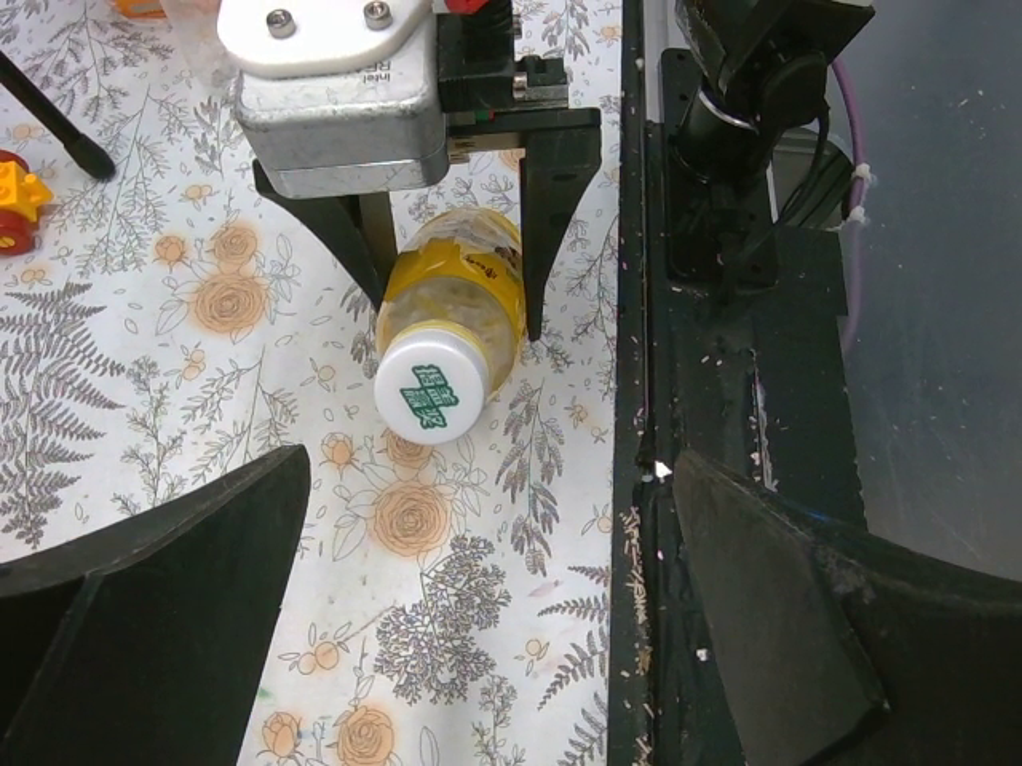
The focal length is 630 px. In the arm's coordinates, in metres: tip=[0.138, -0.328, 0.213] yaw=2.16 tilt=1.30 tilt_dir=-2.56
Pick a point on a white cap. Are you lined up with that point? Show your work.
White cap: at (431, 390)
Spot straight below the gripper: (478, 576)
Gap right in the picture: about -0.015 m
Gap up in the picture: about 0.022 m
Picture right, in the arm's axes = (cos(yaw), sin(yaw)) = (cos(2.16), sin(2.16)) = (-0.556, 0.831)
Picture up, in the arm's axes = (-sin(yaw), cos(yaw)) = (-0.831, -0.556)
Move = gap right * picture right + gap up * picture up = -0.015 * (-0.556, 0.831) + 0.022 * (-0.831, -0.556) = (-0.010, -0.025) m
Goal = tip + move = (0.138, -0.328) + (-0.010, -0.025) = (0.128, -0.353) m
Length of the move = sqrt((-0.010)^2 + (-0.025)^2) = 0.027 m
Lined up (within 0.02 m)? 0.027 >= 0.02, so no
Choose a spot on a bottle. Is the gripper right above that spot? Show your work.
Bottle: at (435, 342)
Spot straight below the gripper: (478, 576)
Gap right in the picture: about -0.015 m
Gap up in the picture: about 0.032 m
Picture right, in the arm's axes = (cos(yaw), sin(yaw)) = (cos(2.16), sin(2.16)) = (-0.556, 0.831)
Picture up, in the arm's axes = (-sin(yaw), cos(yaw)) = (-0.831, -0.556)
Move = gap right * picture right + gap up * picture up = -0.015 * (-0.556, 0.831) + 0.032 * (-0.831, -0.556) = (-0.018, -0.030) m
Goal = tip + move = (0.138, -0.328) + (-0.018, -0.030) = (0.120, -0.358) m
Length of the move = sqrt((-0.018)^2 + (-0.030)^2) = 0.035 m
Lined up (within 0.02 m)? 0.035 >= 0.02, so no
